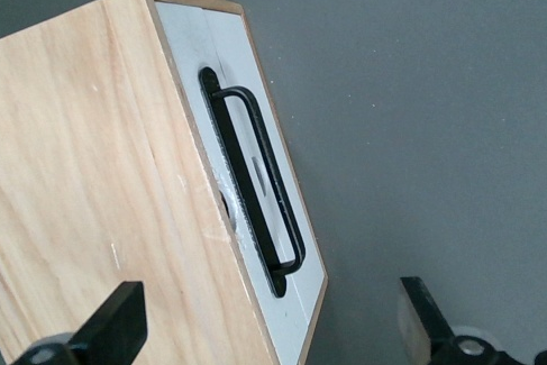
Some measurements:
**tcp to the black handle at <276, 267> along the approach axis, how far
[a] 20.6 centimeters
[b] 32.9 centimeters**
[a] 20.6 centimeters

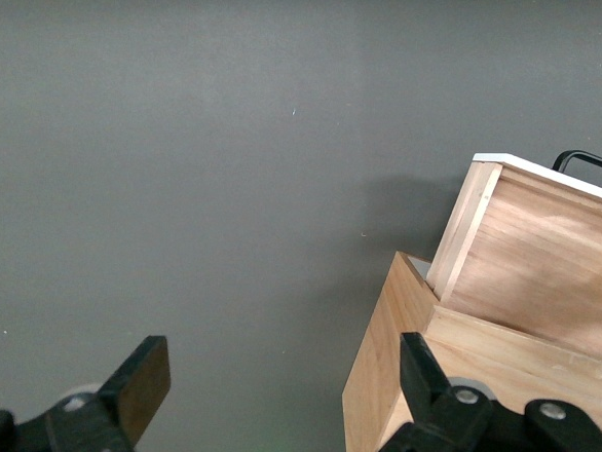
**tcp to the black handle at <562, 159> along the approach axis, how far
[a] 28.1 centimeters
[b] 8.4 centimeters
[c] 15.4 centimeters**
[a] 28.1 centimeters

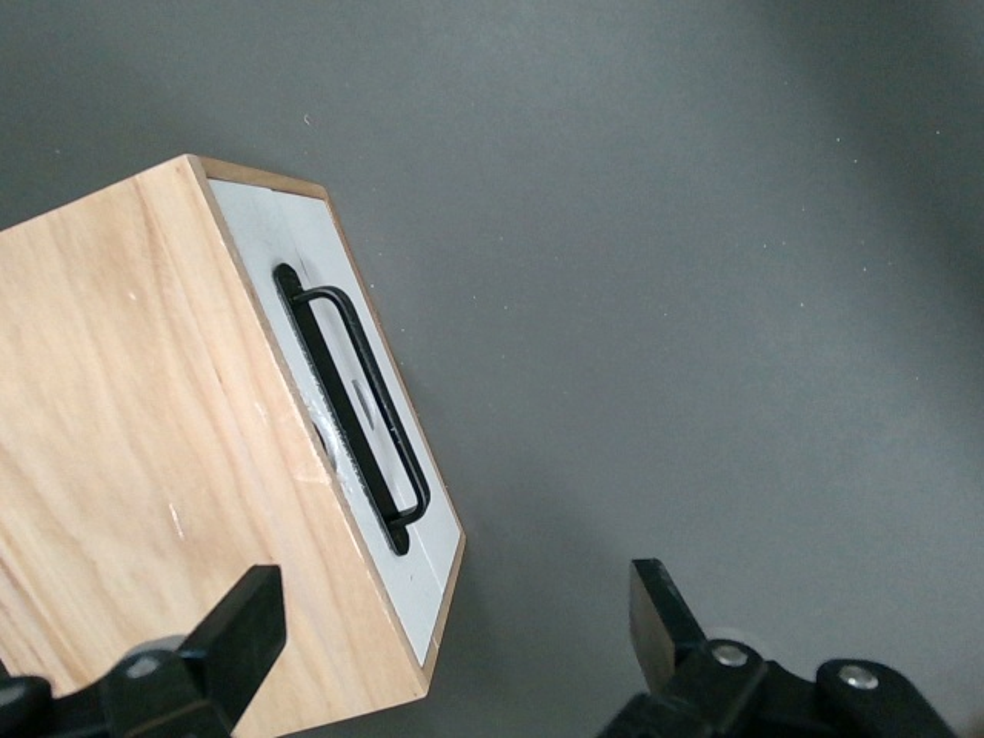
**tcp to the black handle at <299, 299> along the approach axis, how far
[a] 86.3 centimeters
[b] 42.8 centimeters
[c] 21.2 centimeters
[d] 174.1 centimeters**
[c] 21.2 centimeters

